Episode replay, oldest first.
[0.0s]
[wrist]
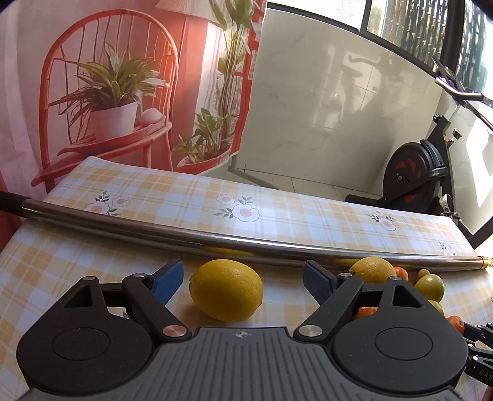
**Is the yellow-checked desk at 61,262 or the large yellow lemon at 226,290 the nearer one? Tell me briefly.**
The large yellow lemon, it seems.

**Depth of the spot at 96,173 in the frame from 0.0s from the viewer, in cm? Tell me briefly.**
About 34.0 cm from the camera.

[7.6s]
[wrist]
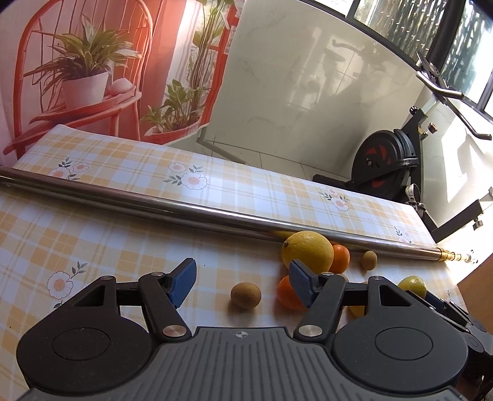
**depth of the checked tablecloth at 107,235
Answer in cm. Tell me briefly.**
Approximately 22.4 cm.

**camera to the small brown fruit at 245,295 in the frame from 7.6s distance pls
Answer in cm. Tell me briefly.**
Depth: 20.5 cm.

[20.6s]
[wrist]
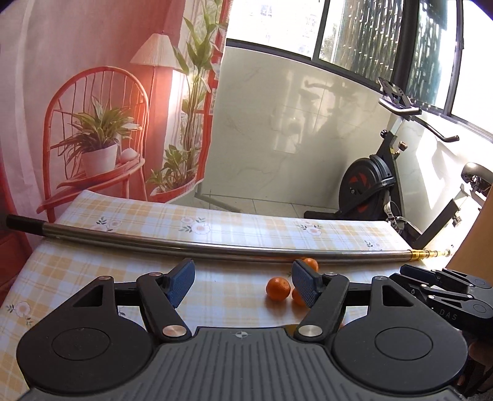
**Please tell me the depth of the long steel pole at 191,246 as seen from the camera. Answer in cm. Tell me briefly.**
Estimated at 37.6 cm.

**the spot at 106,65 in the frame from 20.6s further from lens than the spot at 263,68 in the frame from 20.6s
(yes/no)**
no

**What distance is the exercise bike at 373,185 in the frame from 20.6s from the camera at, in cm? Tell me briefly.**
It's about 115.4 cm away.

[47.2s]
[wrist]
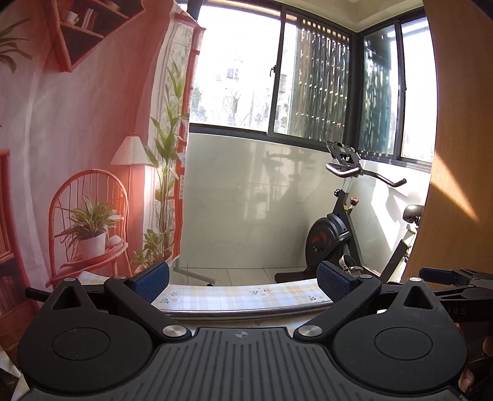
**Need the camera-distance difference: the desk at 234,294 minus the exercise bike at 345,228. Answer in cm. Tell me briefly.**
Close to -64.1 cm.

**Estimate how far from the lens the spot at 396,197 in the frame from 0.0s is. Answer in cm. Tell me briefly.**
Somewhere near 109.8 cm.

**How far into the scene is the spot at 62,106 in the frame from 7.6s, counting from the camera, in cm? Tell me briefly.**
Looks like 38.6 cm.

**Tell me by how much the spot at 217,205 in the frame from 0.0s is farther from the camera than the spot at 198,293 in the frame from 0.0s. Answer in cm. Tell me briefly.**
15.1 cm more distance.

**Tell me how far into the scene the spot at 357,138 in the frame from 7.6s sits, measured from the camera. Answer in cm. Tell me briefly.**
136.3 cm, roughly.

